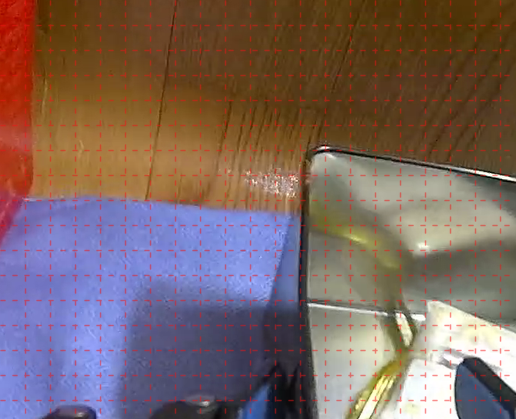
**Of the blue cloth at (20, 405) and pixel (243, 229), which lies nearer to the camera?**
the blue cloth at (20, 405)

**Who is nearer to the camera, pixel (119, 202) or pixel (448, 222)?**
pixel (448, 222)

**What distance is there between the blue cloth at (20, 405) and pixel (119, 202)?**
approximately 11.2 cm

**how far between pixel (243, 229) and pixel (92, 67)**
approximately 11.1 cm

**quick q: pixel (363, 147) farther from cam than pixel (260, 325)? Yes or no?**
yes

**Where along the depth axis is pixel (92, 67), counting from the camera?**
approximately 27.2 cm

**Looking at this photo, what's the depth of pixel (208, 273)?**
approximately 24.3 cm

